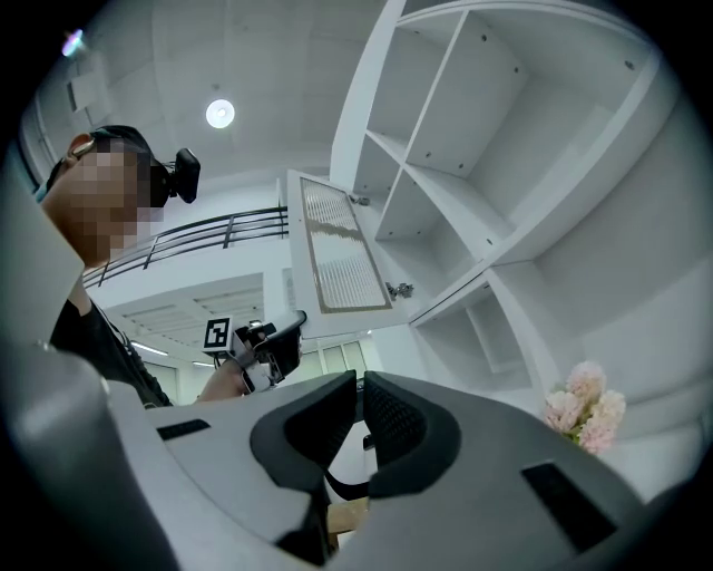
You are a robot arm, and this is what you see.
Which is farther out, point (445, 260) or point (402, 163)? Point (445, 260) is more distant.
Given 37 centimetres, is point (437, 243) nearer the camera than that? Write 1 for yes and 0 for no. 0
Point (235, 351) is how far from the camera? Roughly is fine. It's roughly 23 centimetres from the lens.
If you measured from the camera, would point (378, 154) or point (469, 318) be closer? Point (469, 318) sits closer.
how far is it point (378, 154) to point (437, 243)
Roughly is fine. About 45 centimetres apart.
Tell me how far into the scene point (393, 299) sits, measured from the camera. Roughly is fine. 50 centimetres, roughly.
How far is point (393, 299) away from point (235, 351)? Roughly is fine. It's about 42 centimetres.
